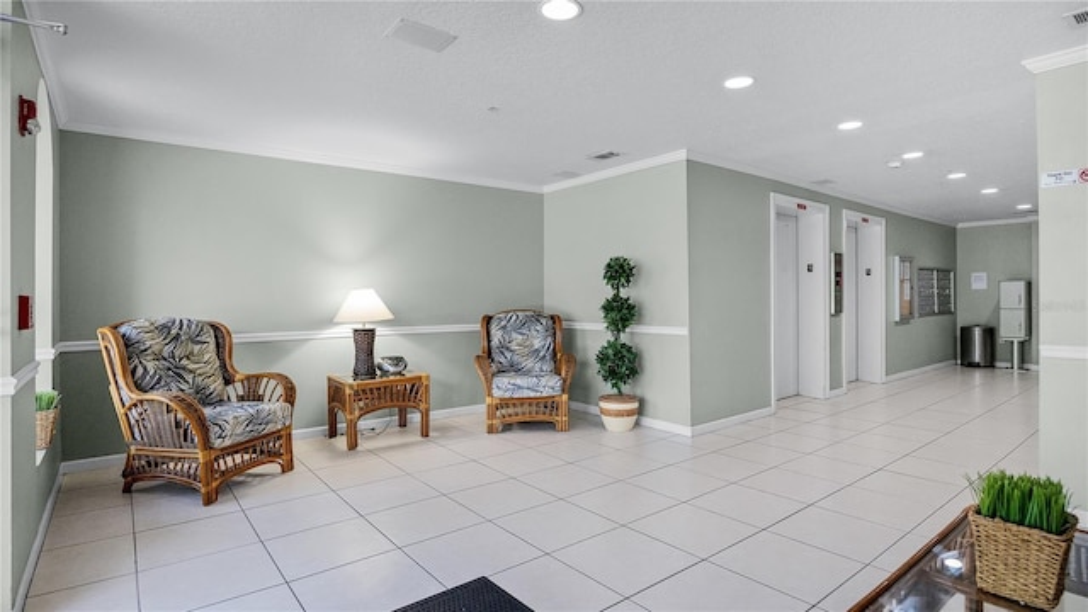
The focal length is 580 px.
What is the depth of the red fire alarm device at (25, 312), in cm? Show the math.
Edges: (25, 294), (25, 330)
Physical span ≈ 14.2 cm
Apparent span = 330 - 294 = 36 px
Distance = focal length * physical span / apparent span = 580 * 14.2 / 36 = 228.8 cm
